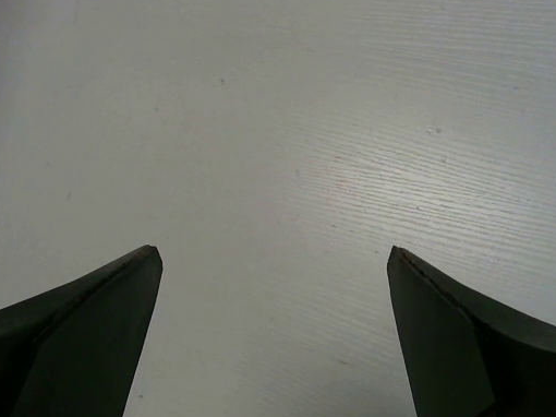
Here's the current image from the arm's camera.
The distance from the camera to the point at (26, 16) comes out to 49 cm.
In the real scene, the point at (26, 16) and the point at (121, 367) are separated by 52 cm, point to point.
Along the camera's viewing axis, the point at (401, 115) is 31 cm out.
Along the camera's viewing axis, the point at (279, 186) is 34 cm out.
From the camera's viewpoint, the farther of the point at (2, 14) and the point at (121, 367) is the point at (2, 14).
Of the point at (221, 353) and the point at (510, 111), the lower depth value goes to the point at (510, 111).
